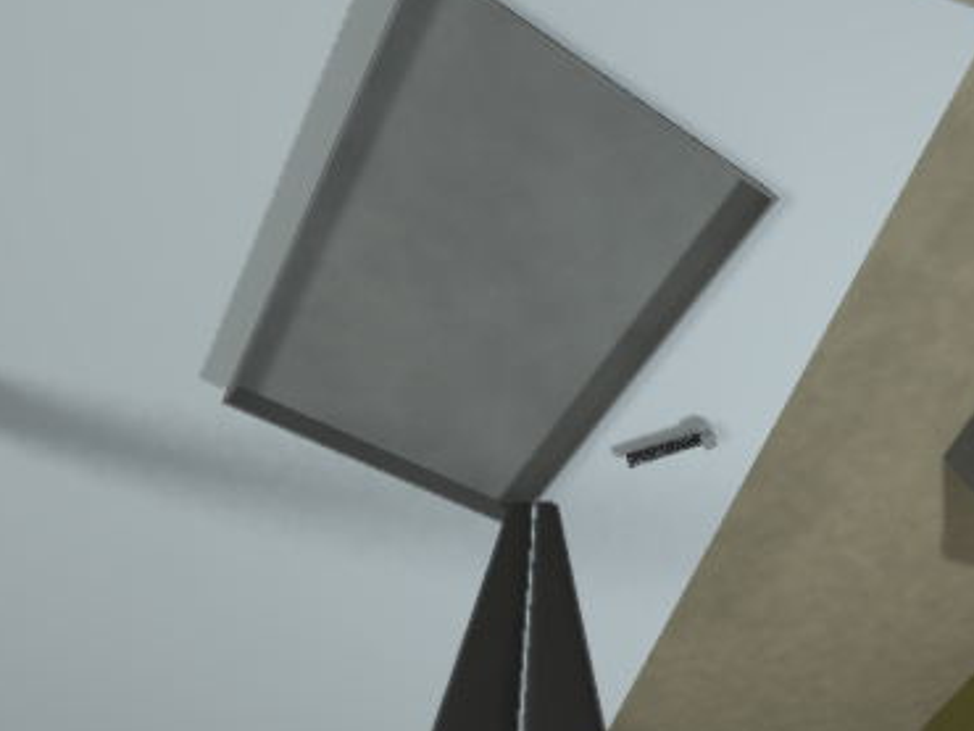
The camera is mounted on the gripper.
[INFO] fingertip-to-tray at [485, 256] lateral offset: Left by 4 centimeters
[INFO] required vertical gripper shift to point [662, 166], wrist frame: Up by 2 centimeters
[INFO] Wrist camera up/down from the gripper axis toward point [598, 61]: Up
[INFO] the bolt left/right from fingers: Right by 8 centimeters
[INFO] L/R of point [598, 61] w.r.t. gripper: Right
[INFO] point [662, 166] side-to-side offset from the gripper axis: Right by 6 centimeters
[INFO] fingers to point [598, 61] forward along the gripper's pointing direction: 26 centimeters
